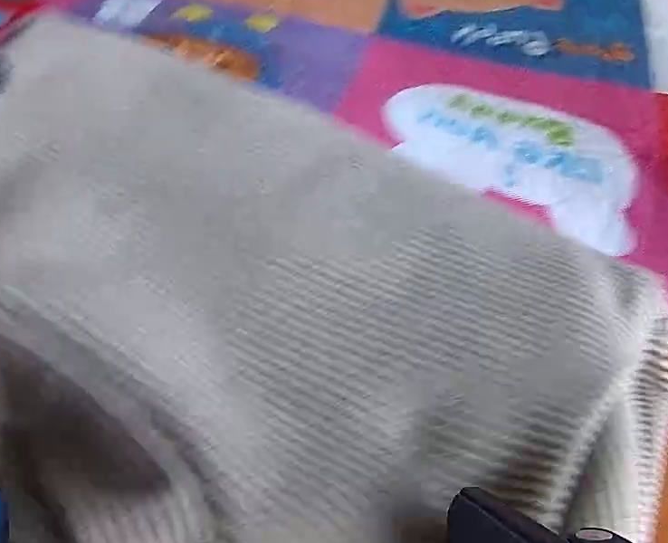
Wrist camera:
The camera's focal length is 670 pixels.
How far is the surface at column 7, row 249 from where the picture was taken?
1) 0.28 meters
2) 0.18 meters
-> 2
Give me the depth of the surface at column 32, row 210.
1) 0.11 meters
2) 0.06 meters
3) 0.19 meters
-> 3
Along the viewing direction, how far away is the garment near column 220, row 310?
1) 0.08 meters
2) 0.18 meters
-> 2
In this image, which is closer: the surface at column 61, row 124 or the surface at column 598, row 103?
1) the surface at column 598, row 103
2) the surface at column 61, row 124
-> 2
